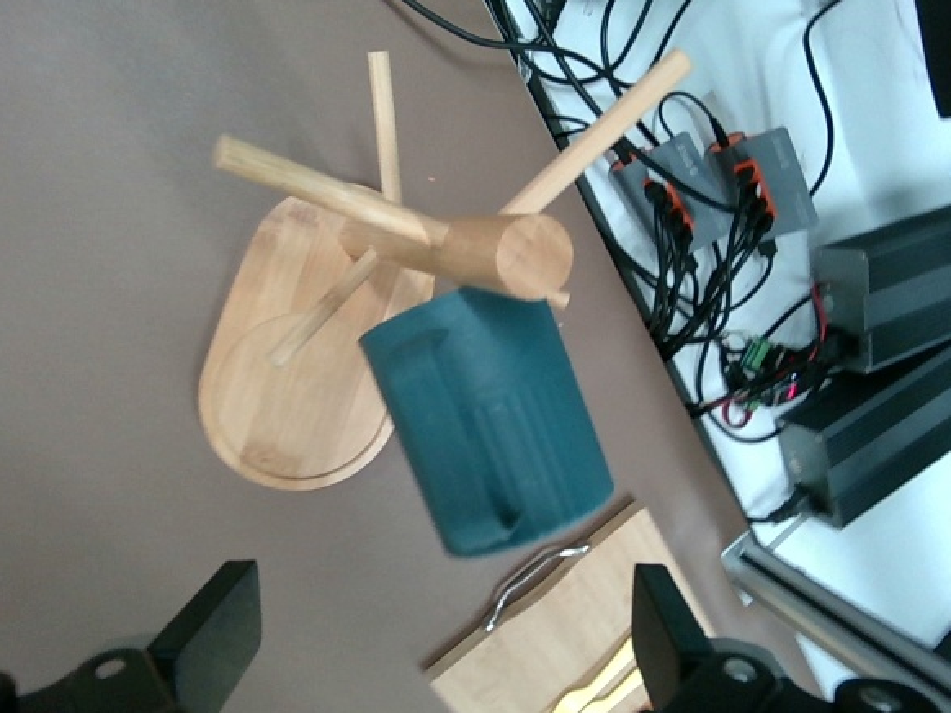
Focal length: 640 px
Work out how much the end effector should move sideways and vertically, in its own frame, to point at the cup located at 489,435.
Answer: Right: 1.1 cm; up: 3.1 cm.
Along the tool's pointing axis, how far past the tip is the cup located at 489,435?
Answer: Around 5.9 cm.
